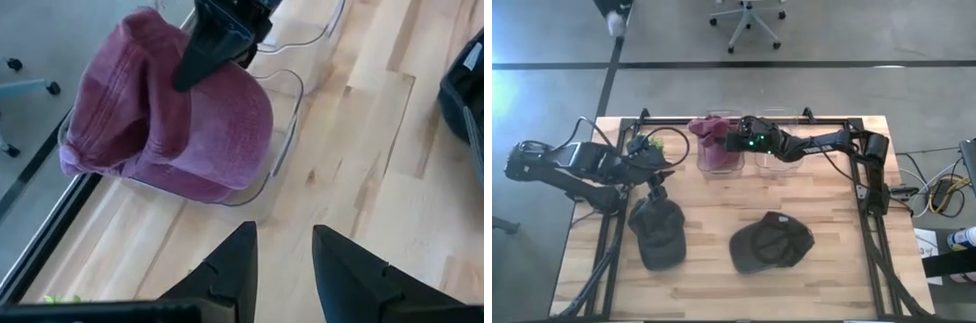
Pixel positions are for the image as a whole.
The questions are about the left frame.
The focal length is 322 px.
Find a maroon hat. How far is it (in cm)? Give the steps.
Position in the image: (168, 110)
Edges: (82, 81), (269, 144)
Apparent size = sqrt((269 - 82)^2 + (144 - 81)^2) = 197 px
Real size ≈ 17.7 cm
Distance from the camera = focal length * real size / apparent size = 322 * 17.7 / 197 = 28.9 cm
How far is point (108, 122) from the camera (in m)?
0.277
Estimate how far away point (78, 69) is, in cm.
179.0
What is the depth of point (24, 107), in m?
1.725
